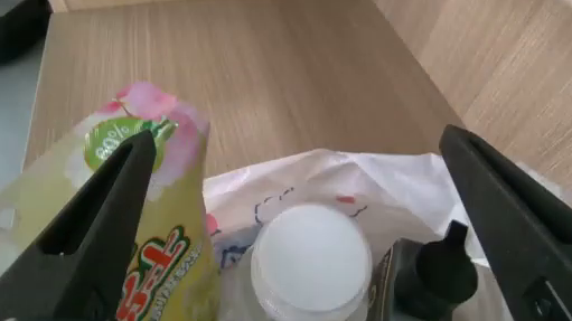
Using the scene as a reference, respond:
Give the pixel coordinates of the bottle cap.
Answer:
[309, 261]

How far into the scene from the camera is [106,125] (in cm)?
19.4

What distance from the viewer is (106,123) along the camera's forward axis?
0.20 m

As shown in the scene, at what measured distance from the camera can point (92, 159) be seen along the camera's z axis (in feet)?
0.59

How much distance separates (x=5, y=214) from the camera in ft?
0.51

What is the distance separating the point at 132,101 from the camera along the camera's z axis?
0.21m

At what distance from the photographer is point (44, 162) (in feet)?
0.56
